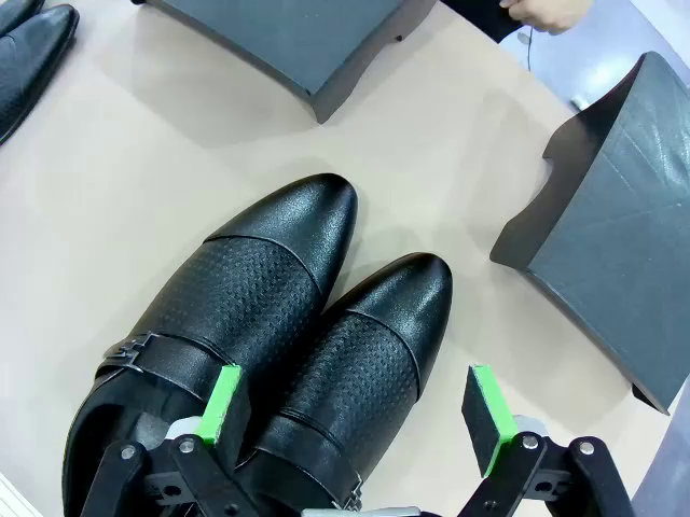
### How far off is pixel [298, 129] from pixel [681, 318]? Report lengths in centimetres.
33.7 centimetres

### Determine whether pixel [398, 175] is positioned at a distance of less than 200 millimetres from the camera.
no

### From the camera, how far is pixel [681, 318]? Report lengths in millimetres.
225 millimetres

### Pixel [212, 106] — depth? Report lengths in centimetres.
26.8 centimetres

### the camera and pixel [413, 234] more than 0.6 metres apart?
no

